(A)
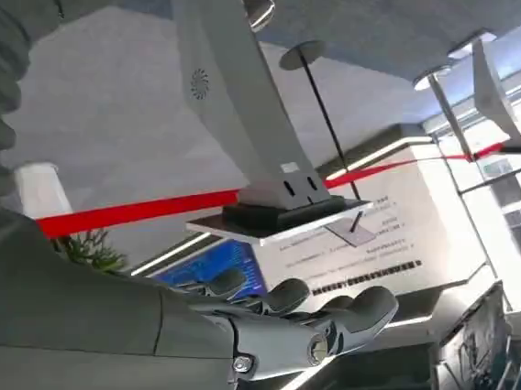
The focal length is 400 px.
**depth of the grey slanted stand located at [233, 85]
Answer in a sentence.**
Seen from the camera, the grey slanted stand located at [233, 85] lies at a depth of 3.7 feet.

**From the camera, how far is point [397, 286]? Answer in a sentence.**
From where the picture was taken, point [397, 286] is about 17.3 feet away.

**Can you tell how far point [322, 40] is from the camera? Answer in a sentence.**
From the lens, point [322, 40] is about 7.6 feet away.

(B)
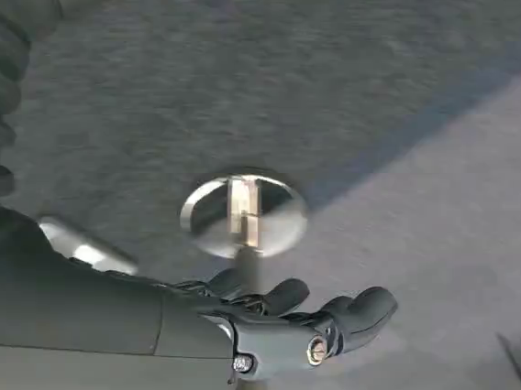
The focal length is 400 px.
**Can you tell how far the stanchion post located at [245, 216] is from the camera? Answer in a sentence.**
The range from the camera to the stanchion post located at [245, 216] is 3.5 feet.

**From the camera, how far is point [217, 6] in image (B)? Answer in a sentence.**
The camera sees point [217, 6] in image (B) at a depth of 2.6 feet.

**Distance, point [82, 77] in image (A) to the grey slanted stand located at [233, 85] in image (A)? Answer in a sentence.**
Going straight from point [82, 77] in image (A) to the grey slanted stand located at [233, 85] in image (A) covers 3.6 feet.

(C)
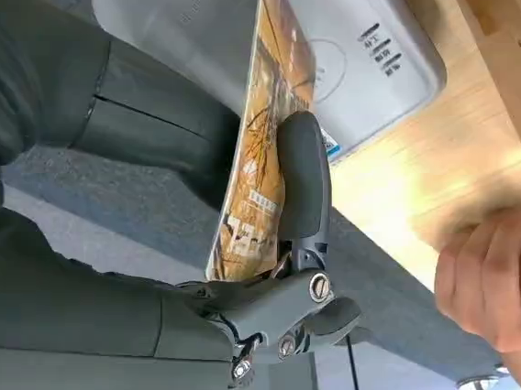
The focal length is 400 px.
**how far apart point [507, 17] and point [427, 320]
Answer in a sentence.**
Going straight from point [507, 17] to point [427, 320] covers 8.3 feet.

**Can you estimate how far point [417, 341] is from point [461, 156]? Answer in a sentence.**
Going straight from point [461, 156] to point [417, 341] covers 8.8 feet.

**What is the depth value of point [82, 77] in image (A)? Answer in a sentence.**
The z-distance from the camera to point [82, 77] in image (A) is 6.2 feet.

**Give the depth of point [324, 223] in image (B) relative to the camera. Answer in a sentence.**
Point [324, 223] in image (B) has a depth from the camera of 4.0 feet.

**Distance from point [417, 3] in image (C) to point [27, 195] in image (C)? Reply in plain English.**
Straight-line distance, point [27, 195] in image (C) to point [417, 3] in image (C): 4.7 feet.

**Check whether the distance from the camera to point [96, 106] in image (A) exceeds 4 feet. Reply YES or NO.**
YES

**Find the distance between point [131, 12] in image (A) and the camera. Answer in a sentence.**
The camera depth at point [131, 12] in image (A) is 5.2 feet.

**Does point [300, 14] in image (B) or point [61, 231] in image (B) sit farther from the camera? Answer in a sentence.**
Out of point [300, 14] in image (B) and point [61, 231] in image (B), the one further from the camera is point [61, 231] in image (B).

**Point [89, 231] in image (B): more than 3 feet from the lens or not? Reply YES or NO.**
YES

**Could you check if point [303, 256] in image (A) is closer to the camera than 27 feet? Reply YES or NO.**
YES

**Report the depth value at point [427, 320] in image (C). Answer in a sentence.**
Judging by eye, point [427, 320] in image (C) is 7.6 feet from the camera.

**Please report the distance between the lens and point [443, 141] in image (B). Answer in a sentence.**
Point [443, 141] in image (B) is at a depth of 3.5 feet.

